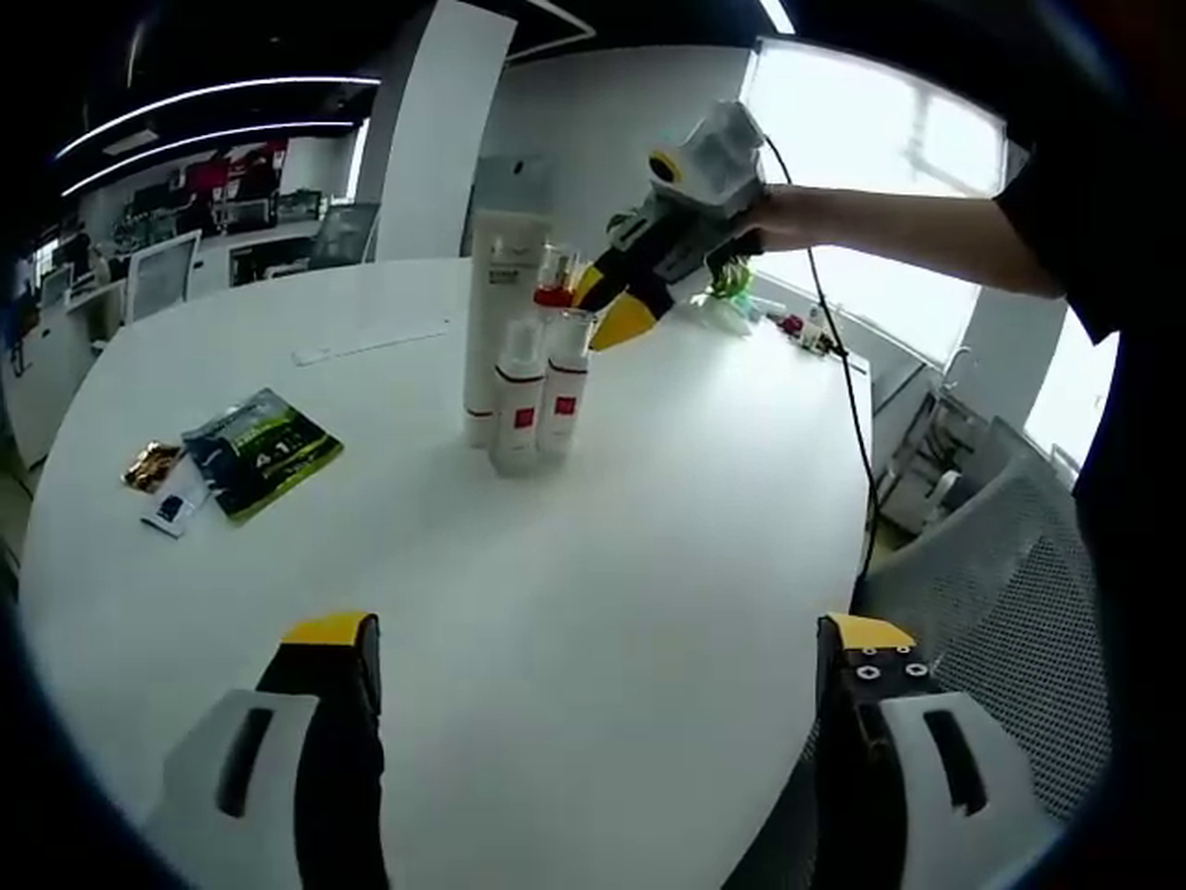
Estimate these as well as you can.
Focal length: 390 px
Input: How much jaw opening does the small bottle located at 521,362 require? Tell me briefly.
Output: For the small bottle located at 521,362, the width is 3.1 centimetres.
